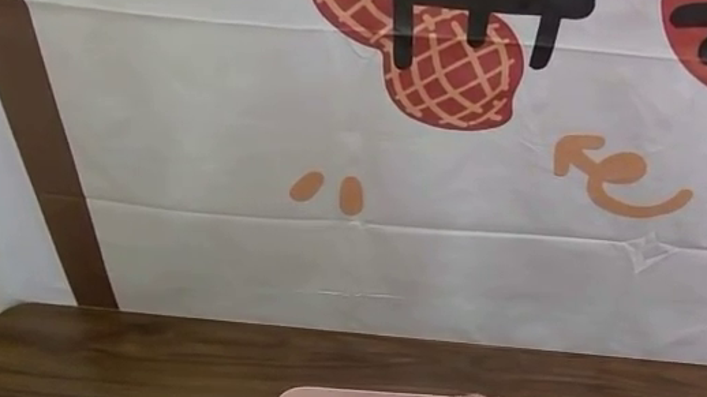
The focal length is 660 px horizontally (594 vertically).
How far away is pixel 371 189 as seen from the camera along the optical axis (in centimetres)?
62.9

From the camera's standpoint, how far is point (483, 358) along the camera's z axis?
0.713 m

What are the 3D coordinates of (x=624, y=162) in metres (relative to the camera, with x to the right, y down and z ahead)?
(0.254, -0.038, 0.608)

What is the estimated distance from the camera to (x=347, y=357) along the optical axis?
71.2 centimetres

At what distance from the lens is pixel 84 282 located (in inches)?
29.17

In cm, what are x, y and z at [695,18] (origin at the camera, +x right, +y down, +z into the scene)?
(27.5, -15.9, 53.3)

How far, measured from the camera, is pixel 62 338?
2.356 feet

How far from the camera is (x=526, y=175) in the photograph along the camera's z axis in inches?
24.44

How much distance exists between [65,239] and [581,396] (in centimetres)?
57.1

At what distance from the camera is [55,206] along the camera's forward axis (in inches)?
26.58

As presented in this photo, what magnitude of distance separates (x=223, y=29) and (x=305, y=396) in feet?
1.190

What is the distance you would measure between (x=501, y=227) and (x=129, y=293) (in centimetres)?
41.4

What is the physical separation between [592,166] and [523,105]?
0.099 metres

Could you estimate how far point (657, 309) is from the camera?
0.691m

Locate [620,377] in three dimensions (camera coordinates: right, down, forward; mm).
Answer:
(307, 227, 705)

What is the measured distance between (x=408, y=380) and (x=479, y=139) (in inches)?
11.25

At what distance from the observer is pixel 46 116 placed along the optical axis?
612 mm
